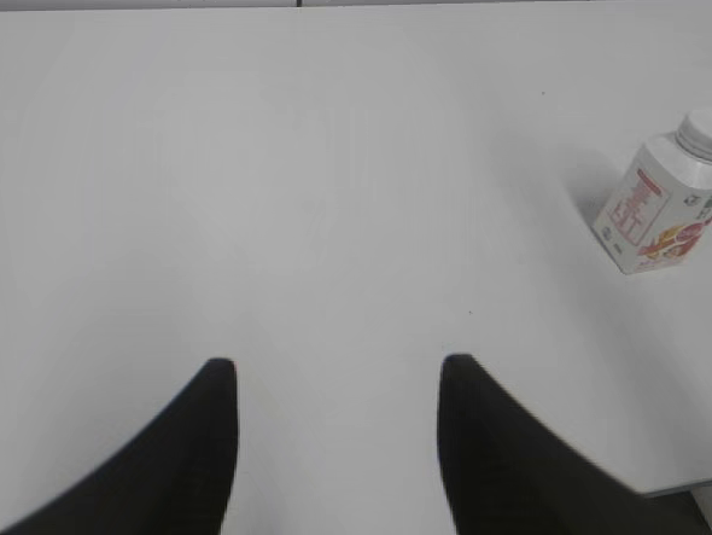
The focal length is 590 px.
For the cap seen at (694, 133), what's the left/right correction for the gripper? Roughly 9.3 in to the right.
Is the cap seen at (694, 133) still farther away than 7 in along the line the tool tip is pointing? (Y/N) Y.
